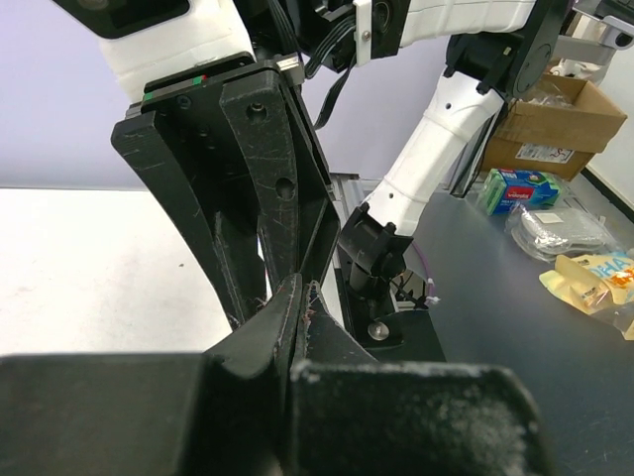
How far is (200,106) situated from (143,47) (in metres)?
0.032

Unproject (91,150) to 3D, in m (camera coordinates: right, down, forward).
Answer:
(-0.417, -0.172, 0.722)

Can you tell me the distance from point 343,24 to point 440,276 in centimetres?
48.3

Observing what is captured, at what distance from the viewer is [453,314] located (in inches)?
23.14

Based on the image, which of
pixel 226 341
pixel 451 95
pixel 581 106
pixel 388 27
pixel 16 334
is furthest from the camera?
pixel 581 106

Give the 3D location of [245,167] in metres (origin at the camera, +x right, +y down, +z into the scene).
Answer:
(-0.031, -0.033, 0.171)

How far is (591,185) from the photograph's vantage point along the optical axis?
2.132 m

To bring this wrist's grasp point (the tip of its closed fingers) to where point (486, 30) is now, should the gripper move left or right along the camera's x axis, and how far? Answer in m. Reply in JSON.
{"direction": "right", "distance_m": 0.162}

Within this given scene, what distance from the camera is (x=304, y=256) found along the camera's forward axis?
173 mm

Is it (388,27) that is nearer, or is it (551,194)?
(388,27)

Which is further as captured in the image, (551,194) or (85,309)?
(551,194)

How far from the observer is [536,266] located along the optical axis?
681 millimetres

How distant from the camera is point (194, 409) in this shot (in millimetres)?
34

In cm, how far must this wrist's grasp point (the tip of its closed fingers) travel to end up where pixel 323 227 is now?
4.2

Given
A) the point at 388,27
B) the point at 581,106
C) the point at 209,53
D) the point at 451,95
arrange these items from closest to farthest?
the point at 209,53 → the point at 388,27 → the point at 451,95 → the point at 581,106

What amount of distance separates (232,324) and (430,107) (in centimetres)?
36.5

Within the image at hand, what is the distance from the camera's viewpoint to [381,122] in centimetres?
74.6

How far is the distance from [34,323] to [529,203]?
830mm

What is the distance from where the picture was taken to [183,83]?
0.155 m

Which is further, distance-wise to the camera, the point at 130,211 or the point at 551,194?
the point at 551,194

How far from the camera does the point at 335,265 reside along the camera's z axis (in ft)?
2.094

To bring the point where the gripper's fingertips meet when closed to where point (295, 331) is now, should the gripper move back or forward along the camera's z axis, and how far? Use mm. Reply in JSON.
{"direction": "back", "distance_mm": 57}

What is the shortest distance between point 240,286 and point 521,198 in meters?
0.714

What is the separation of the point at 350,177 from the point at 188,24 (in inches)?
26.92

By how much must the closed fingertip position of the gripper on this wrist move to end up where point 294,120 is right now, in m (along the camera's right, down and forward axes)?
(-0.003, -0.065, 0.005)

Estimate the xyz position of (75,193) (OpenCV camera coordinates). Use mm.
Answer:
(-436, -88, 703)

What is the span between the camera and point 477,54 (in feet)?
1.303
